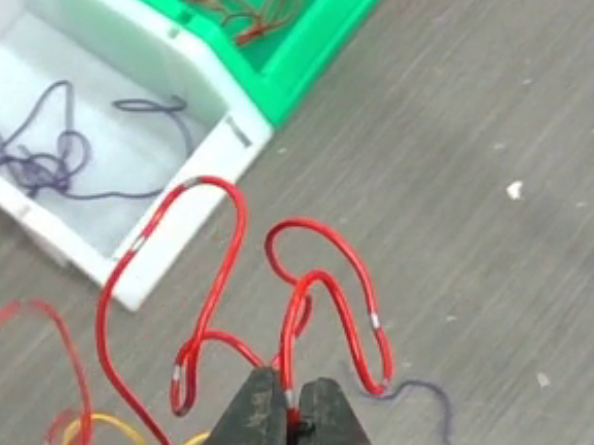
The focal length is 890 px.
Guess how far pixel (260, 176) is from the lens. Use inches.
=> about 19.6 inches
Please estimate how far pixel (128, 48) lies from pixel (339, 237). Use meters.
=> about 0.150 meters
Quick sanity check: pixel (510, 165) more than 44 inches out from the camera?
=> no
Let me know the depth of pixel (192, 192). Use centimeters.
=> about 45.3 centimeters
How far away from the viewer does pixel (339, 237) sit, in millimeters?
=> about 487 millimeters
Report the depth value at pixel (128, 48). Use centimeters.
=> about 47.6 centimeters
